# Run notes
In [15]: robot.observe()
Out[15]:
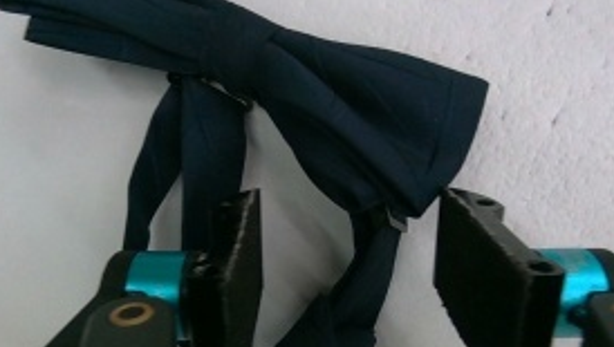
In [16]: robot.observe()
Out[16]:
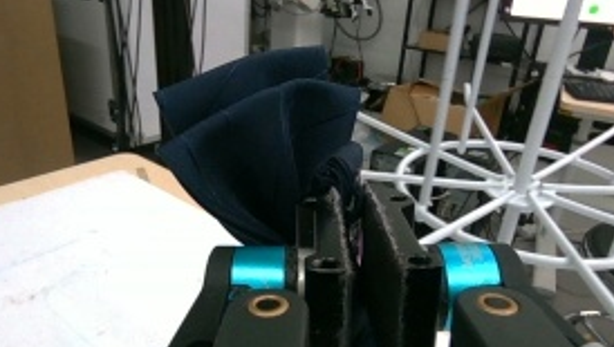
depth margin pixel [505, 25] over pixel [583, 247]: 1.915 m
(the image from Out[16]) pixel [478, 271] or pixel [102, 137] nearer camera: pixel [478, 271]
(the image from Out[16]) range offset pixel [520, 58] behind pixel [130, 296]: 2.186 m
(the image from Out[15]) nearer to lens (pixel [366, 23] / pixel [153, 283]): pixel [153, 283]
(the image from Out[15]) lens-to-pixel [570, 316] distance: 0.074 m
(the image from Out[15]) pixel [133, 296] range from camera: 0.075 m
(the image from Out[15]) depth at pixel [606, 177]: 0.128 m
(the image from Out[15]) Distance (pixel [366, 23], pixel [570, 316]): 0.099 m
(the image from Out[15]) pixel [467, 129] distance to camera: 0.105 m
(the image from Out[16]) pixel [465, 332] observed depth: 0.067 m
